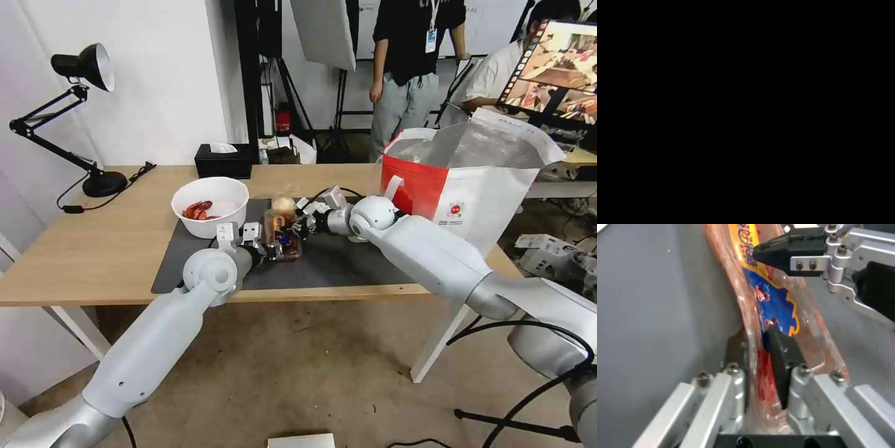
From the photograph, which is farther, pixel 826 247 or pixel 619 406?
pixel 826 247

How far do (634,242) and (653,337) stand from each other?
0.079 metres

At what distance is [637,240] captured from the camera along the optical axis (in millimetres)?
144

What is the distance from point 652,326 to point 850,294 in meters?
0.157

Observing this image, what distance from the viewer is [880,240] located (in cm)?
9.9

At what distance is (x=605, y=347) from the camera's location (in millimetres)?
103

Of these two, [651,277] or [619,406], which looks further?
[651,277]

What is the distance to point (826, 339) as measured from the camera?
0.577 feet

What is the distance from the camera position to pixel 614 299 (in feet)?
0.382

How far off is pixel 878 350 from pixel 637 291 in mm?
295

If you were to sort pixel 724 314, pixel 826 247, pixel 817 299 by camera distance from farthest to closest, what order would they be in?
pixel 817 299
pixel 724 314
pixel 826 247

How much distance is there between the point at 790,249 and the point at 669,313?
11.1 centimetres

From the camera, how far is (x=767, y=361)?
0.133m

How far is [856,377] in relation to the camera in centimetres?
17.6

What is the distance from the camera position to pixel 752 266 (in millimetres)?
153

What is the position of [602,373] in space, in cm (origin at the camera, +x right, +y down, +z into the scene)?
(-9.4, 1.9, 9.7)

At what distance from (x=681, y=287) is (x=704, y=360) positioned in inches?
2.29

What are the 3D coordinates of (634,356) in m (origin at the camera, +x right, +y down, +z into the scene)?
(-0.080, 0.011, 0.107)

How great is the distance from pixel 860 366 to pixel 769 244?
158 mm

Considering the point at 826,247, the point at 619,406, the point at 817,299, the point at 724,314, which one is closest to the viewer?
the point at 619,406

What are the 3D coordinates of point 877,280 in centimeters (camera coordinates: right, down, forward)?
(9.1, -2.9, 10.4)

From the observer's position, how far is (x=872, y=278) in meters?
0.106

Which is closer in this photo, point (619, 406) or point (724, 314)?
point (619, 406)
